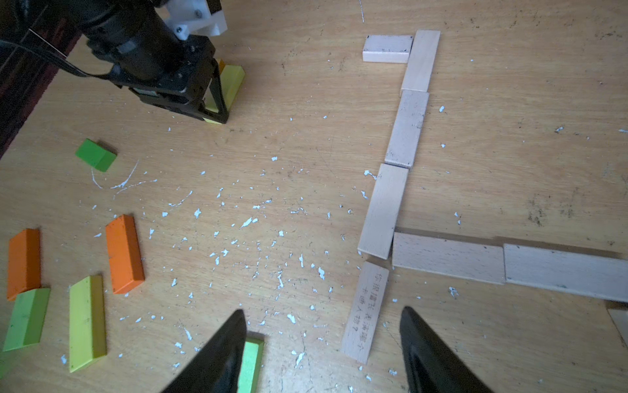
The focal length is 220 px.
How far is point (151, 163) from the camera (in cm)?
32.3
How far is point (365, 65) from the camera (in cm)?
30.1
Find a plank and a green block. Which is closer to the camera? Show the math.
Plank: pixel (374, 274), depth ≈ 20.4 cm
Green block: pixel (99, 157), depth ≈ 33.0 cm
Comparison: 20.4 < 33.0
Closer to the camera: plank
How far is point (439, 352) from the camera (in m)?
0.069
